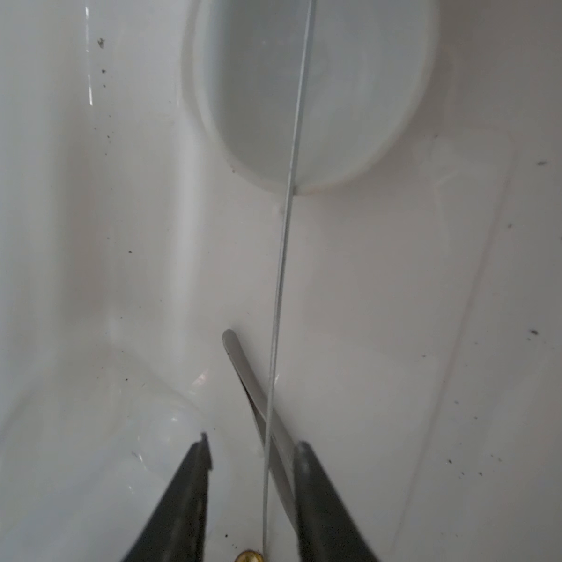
Where is the small white round dish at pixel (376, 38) left-right relative to the gripper fingers, and how far?
=> Right: 3.8 cm
Seen from my wrist camera, is the small white round dish above or below my line, and how far?
=> Up: 10.6 cm
How far ahead along the tool axis is the small white round dish from the TCP?
=> Approximately 5.1 cm
